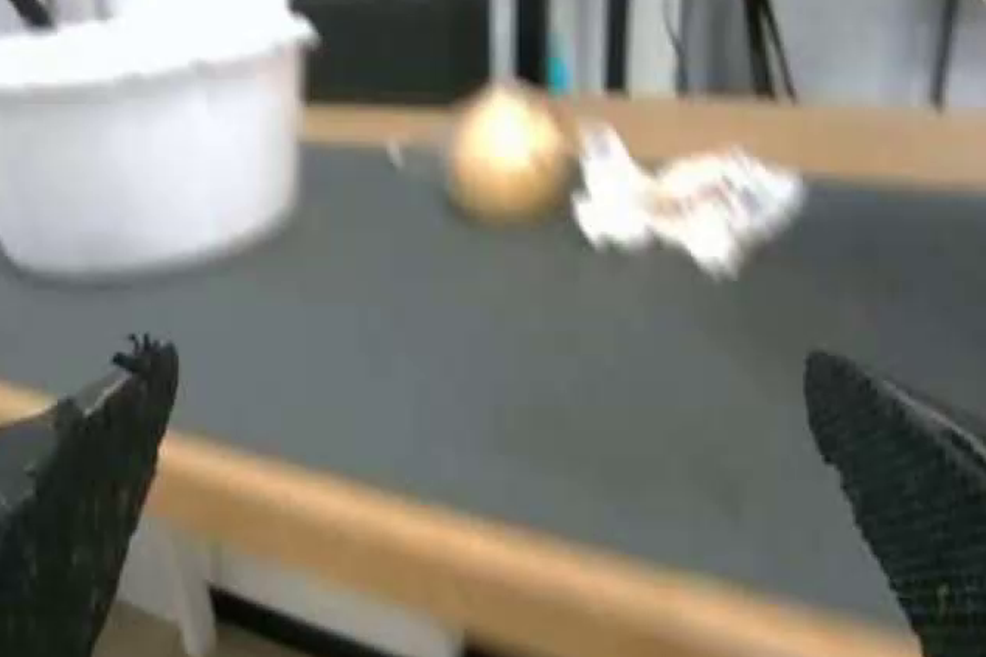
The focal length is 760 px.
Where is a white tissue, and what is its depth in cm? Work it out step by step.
Pixel: (718, 207)
Endpoints: (584, 188), (787, 224)
Span in the image = sqrt((787 - 584)**2 + (224 - 188)**2) = 206 px
Real span ~ 12.5 cm
Distance = focal length * real span / span in the image = 760 * 12.5 / 206 = 46.1 cm
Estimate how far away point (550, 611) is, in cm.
23.3
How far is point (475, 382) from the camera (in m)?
0.33
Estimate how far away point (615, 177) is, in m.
0.46
